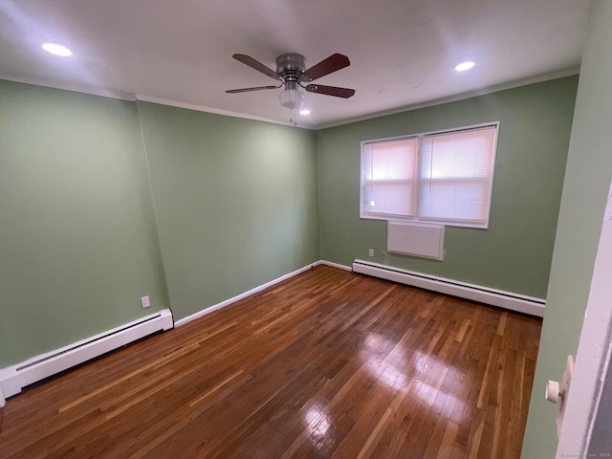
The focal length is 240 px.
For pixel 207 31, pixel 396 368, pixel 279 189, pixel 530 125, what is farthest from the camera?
pixel 279 189

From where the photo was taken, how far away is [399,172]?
131 inches

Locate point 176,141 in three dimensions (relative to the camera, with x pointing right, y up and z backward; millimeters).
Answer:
(-1345, 918, -2490)

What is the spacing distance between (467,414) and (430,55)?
8.08 ft

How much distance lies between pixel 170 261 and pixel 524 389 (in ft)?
10.5

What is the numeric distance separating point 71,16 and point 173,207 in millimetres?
1591

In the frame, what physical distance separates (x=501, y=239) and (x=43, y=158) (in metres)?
4.36

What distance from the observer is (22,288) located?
1.89 m

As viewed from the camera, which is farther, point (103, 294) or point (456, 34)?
point (103, 294)

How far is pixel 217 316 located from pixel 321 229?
2.25m

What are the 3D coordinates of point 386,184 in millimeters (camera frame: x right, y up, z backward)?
(1171, 658, -3479)

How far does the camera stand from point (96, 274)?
220 cm

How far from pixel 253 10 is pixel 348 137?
2644 mm

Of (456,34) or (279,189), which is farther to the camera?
(279,189)

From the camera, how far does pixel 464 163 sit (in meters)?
2.78

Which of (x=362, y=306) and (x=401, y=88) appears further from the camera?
(x=362, y=306)

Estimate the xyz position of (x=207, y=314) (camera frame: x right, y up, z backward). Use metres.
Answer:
(-1.18, -1.02, -2.89)

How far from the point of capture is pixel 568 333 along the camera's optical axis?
0.50 m

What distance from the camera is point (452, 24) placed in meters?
1.38

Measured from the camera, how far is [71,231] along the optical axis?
2.05 m

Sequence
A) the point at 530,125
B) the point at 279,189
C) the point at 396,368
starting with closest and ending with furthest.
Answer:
1. the point at 396,368
2. the point at 530,125
3. the point at 279,189

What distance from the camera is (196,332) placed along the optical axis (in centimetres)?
255

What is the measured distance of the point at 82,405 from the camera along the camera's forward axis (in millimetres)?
1734
